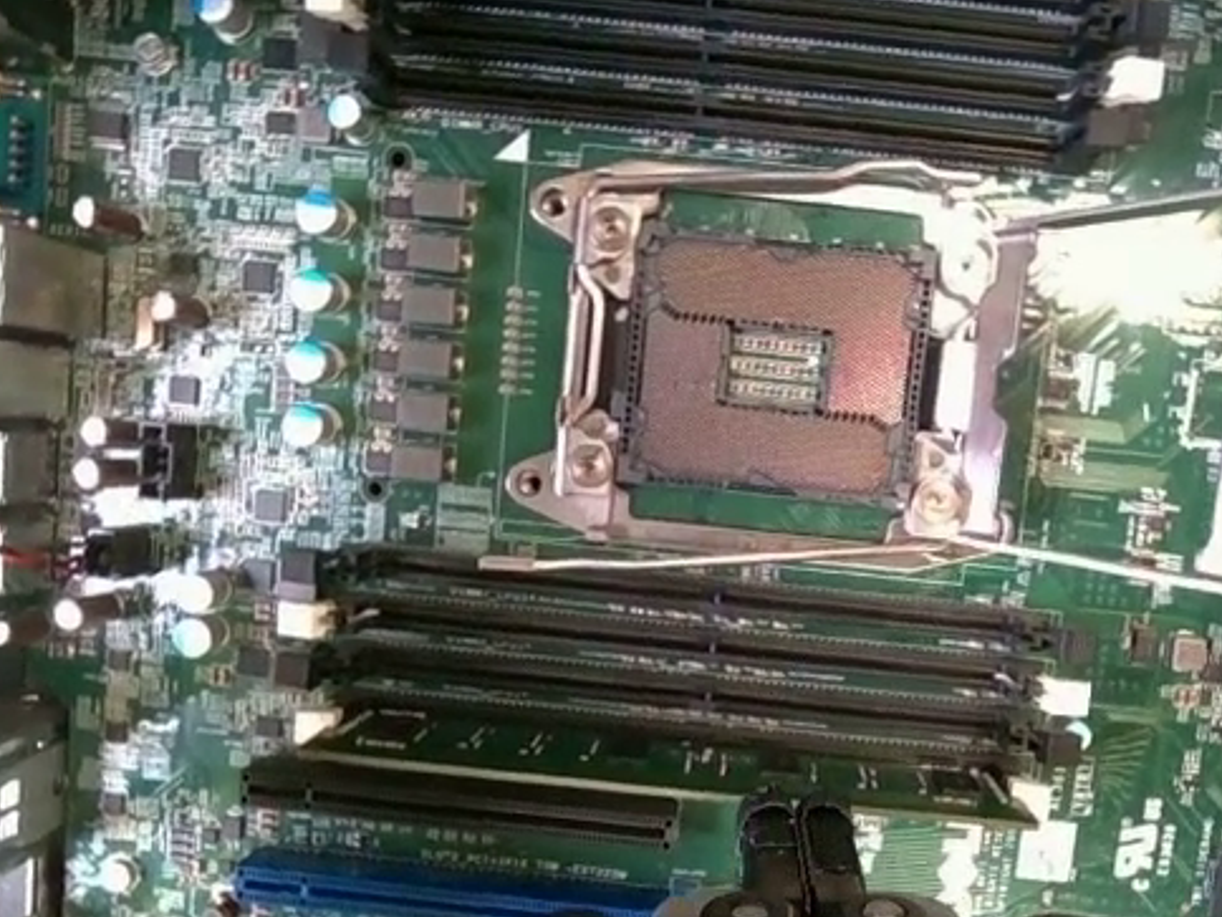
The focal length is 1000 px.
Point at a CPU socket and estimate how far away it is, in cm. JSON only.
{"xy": [766, 359], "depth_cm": 19.9}
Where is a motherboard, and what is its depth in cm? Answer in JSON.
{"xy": [1180, 761], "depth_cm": 20.7}
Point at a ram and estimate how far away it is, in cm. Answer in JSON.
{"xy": [672, 741], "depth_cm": 20.3}
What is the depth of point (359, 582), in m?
0.198
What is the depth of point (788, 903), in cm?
12.0
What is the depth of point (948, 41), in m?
0.191
